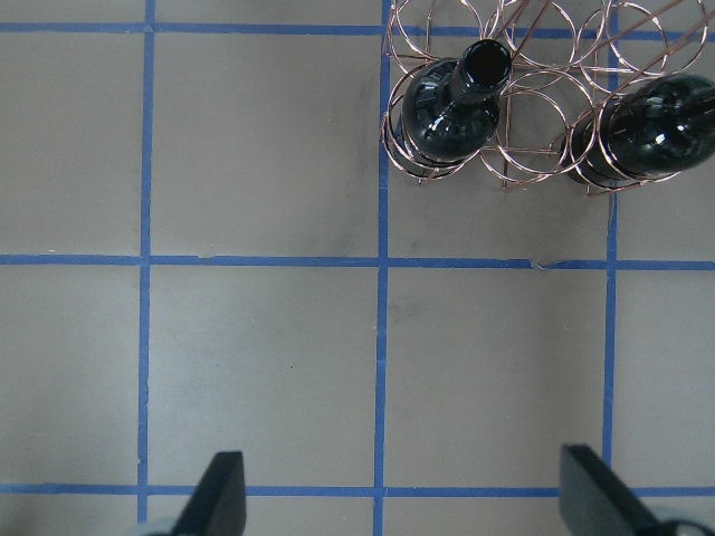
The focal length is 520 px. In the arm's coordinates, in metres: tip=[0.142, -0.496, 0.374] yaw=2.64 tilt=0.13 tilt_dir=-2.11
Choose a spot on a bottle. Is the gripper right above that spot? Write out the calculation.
Bottle: at (656, 133)
Going straight down, the gripper lands at: (371, 338)
Gap right in the picture ≈ 0.204 m
Gap up in the picture ≈ 0.161 m
Picture right, in the arm's axes = (cos(yaw), sin(yaw)) = (cos(2.64), sin(2.64)) = (-0.877, 0.481)
Picture up, in the arm's axes = (-sin(yaw), cos(yaw)) = (-0.481, -0.877)
Move = gap right × picture right + gap up × picture up = 0.204 × (-0.877, 0.481) + 0.161 × (-0.481, -0.877) = (-0.256, -0.043) m
Target = tip + move = (0.142, -0.496) + (-0.256, -0.043) = (-0.114, -0.539) m
Distance to move = √((-0.256)² + (-0.043)²) = 0.260 m
Lined up (within 0.02 m)? 0.260 ≥ 0.02, so no
